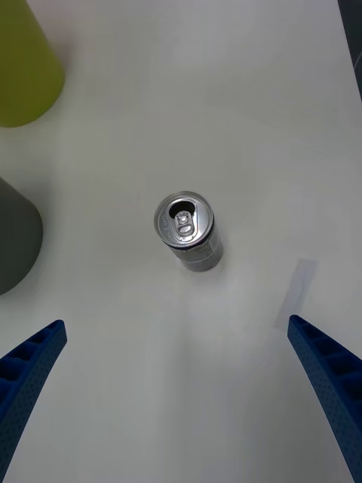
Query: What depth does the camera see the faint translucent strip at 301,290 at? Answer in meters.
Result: The camera is 0.316 m from the faint translucent strip at 301,290.
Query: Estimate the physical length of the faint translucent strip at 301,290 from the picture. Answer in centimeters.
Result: I'd guess 8.1 cm.
